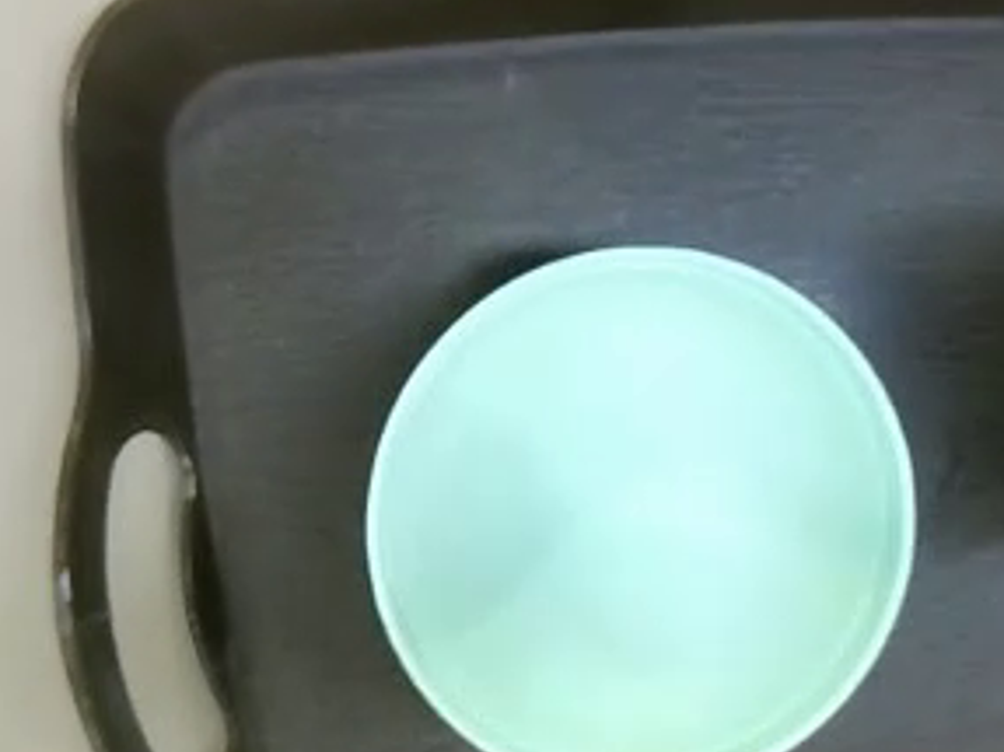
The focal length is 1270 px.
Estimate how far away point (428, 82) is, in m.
0.294
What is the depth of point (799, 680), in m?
0.278
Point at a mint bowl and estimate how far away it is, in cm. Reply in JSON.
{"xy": [638, 522], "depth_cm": 30.3}
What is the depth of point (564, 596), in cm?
30.2
